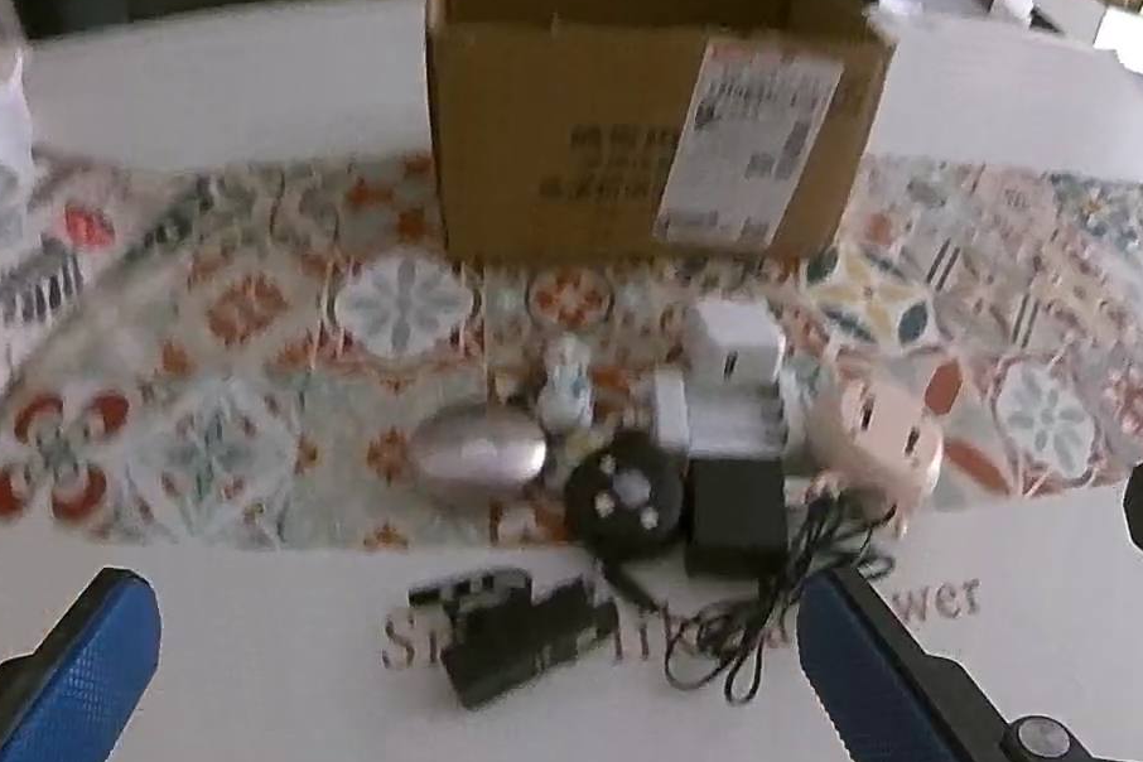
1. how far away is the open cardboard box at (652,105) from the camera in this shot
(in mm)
The depth is 357 mm.
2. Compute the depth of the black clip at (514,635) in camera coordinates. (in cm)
Approximately 28.6 cm.
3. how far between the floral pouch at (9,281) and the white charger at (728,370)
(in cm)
Estimated: 40.0 cm.
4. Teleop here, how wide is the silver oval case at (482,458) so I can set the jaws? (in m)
Somewhere near 0.062 m.
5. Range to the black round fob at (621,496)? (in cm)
It's roughly 32.0 cm from the lens.
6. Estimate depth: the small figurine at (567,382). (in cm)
I'd estimate 36.2 cm.
